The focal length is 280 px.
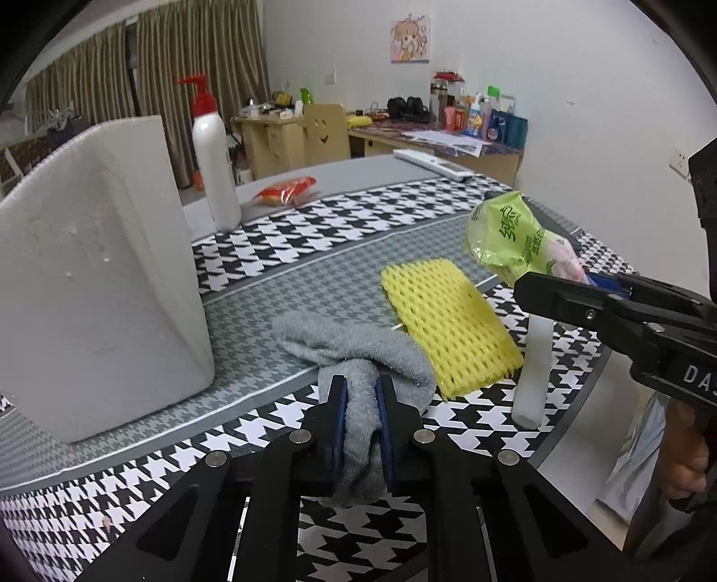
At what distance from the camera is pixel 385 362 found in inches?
5.34

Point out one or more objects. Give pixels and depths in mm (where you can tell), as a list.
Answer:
- tabletop (314, 264): 247 mm
- yellow foam net (448, 327)
- grey sock (359, 353): 144 mm
- white foam block (99, 268)

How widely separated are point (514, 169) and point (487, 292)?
1.045m

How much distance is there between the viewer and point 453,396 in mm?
152

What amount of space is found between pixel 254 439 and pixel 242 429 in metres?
0.010

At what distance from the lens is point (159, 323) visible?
0.107 metres

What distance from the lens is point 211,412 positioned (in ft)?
0.478

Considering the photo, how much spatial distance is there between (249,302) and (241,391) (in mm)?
82

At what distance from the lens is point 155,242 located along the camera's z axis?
10.6cm

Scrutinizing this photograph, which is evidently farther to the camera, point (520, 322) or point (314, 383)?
point (520, 322)

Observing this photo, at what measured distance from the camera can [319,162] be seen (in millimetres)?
1150

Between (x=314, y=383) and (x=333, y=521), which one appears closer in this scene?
(x=333, y=521)

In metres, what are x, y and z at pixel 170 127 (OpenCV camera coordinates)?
(-2.291, -2.213, 2.148)

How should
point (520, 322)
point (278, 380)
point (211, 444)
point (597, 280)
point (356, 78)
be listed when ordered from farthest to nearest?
point (356, 78) > point (520, 322) > point (278, 380) > point (211, 444) > point (597, 280)

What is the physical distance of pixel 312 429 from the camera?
8.6 centimetres

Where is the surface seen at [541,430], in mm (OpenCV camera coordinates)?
(113, 74, 134)

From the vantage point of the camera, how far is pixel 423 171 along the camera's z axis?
457 millimetres

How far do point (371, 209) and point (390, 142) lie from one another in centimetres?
58.9
